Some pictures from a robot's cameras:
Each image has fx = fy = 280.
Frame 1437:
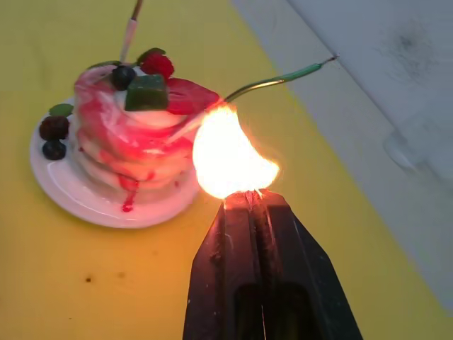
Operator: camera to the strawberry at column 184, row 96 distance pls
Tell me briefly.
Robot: That's 6.4 inches.
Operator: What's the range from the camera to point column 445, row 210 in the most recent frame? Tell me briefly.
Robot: Somewhere near 17.0 inches.
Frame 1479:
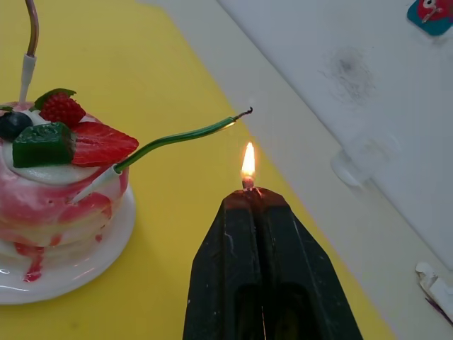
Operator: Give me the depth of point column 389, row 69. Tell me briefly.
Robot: Roughly 19.2 inches.
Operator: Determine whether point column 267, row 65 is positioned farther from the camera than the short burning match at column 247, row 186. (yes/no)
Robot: Yes.
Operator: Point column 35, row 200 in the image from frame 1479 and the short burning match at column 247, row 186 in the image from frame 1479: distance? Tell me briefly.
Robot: Approximately 3.9 inches.
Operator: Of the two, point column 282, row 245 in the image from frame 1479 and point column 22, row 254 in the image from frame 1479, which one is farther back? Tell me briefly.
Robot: It would be point column 22, row 254 in the image from frame 1479.
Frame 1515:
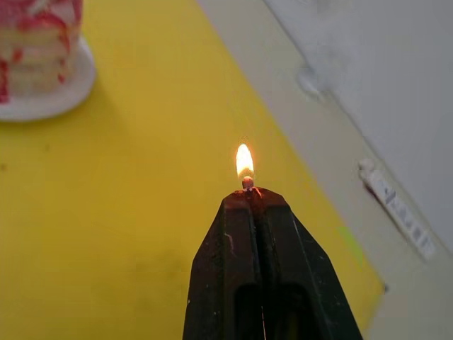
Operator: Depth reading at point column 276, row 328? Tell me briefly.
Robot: It's roughly 2.5 inches from the lens.
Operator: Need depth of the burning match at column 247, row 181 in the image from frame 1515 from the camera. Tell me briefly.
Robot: About 4.0 inches from the camera.
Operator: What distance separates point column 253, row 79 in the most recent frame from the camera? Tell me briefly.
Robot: The depth is 16.3 inches.
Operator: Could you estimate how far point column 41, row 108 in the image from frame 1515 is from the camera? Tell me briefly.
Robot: Point column 41, row 108 in the image from frame 1515 sits about 7.0 inches away.
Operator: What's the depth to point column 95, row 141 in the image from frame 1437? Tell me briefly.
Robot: Estimated at 6.2 inches.
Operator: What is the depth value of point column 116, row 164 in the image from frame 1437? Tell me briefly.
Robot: 6.2 inches from the camera.
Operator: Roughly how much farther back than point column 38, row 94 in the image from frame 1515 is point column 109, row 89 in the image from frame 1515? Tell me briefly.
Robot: It's 2.4 inches farther away.
